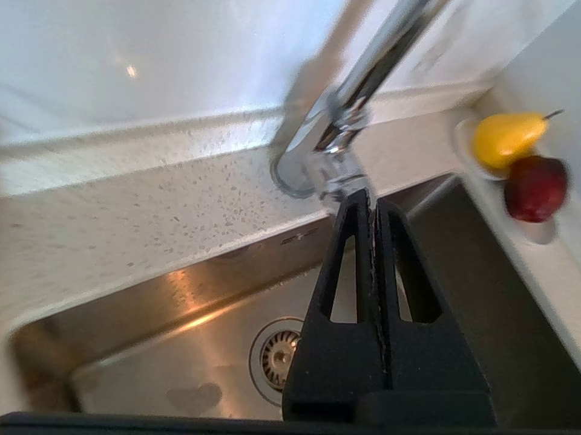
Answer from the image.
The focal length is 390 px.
Question: Give me the depth of the spot at pixel (20, 121). Give it in centimeters.
Answer: The camera is 24.6 centimeters from the spot at pixel (20, 121).

Question: Looking at this photo, would you say the spot at pixel (132, 46) is nearer to the camera than the spot at pixel (262, 47)?
Answer: Yes

Question: Estimate the camera's range to the spot at pixel (571, 121). Give it in centimeters.
Answer: The depth is 50.4 centimeters.

Question: From the spot at pixel (132, 46), how far is the spot at pixel (181, 399)? Give it in centimeters.
Answer: About 38.7 centimeters, straight-line.

